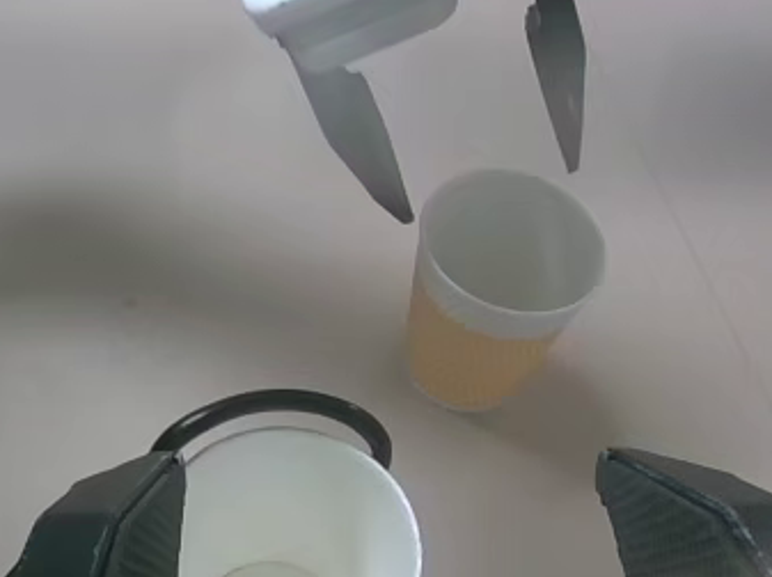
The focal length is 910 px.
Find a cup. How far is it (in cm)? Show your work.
Pixel: (509, 257)
Opposite edges: (492, 405), (521, 175)
Span in pixels = √((521 - 492)² + (405 - 175)²) = 232 px
Actual span ≈ 9.5 cm
Depth = focal length × actual span / span in pixels = 910 × 9.5 / 232 = 37.3 cm
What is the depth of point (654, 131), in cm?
49.6
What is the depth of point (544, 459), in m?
0.390
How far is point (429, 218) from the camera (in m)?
0.338
